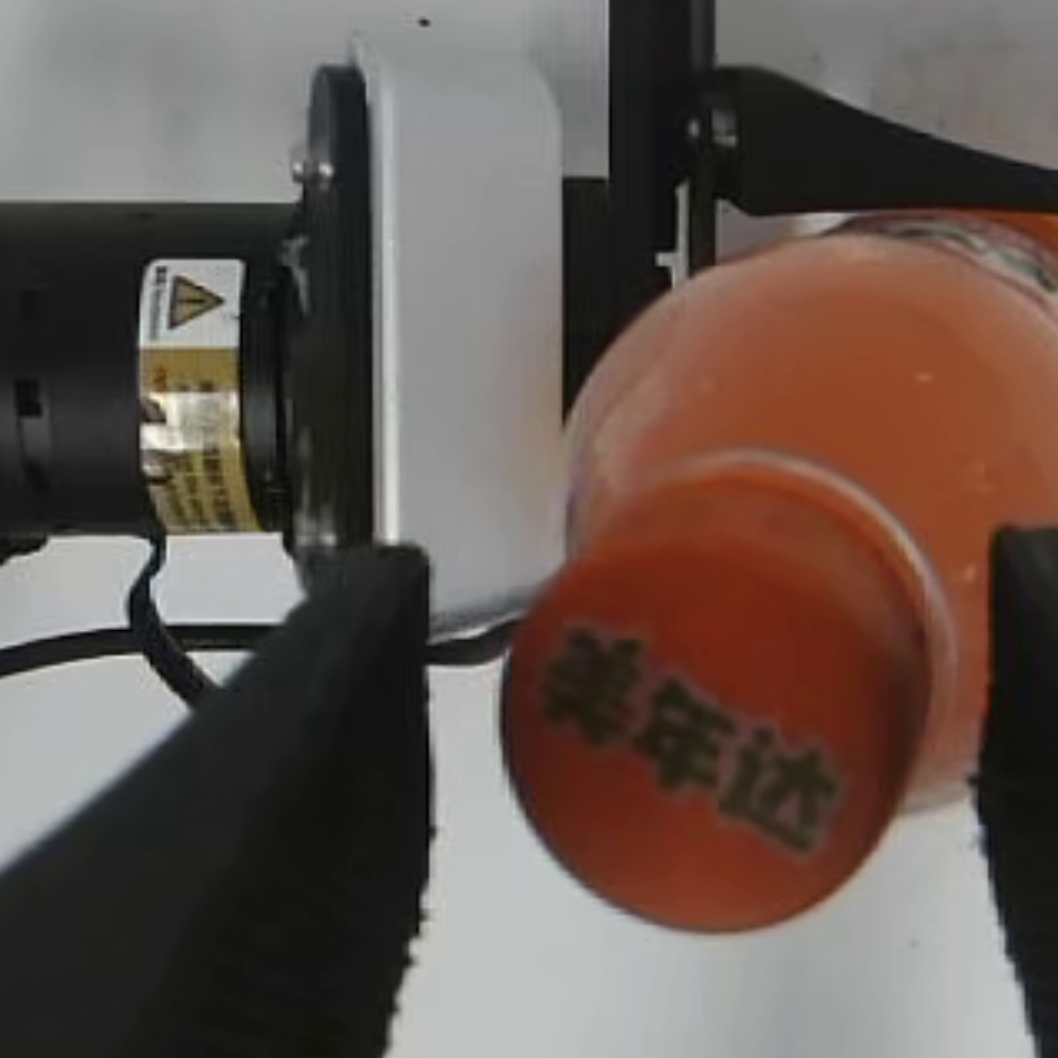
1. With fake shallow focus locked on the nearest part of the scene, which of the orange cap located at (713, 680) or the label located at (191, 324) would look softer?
the label
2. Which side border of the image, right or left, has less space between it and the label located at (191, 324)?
left
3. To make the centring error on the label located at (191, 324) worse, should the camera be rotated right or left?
right
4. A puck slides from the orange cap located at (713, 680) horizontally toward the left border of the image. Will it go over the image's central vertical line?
yes
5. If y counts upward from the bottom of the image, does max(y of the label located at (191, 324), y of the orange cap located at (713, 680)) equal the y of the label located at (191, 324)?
yes
